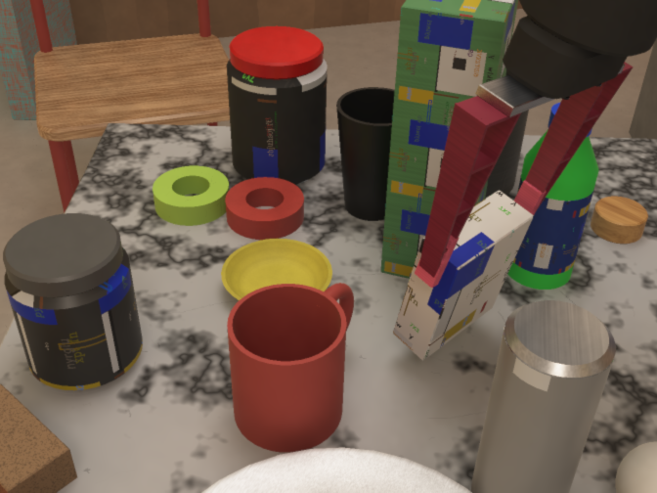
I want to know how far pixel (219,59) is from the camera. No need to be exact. 190 cm
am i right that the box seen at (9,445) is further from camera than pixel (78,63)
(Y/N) N
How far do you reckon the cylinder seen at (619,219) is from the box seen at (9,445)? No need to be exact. 48 cm
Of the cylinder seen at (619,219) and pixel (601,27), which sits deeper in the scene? The cylinder seen at (619,219)
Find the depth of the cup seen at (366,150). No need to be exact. 63 cm
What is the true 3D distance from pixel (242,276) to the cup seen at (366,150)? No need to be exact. 14 cm
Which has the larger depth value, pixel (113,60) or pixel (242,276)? Pixel (113,60)
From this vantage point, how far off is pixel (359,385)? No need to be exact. 53 cm
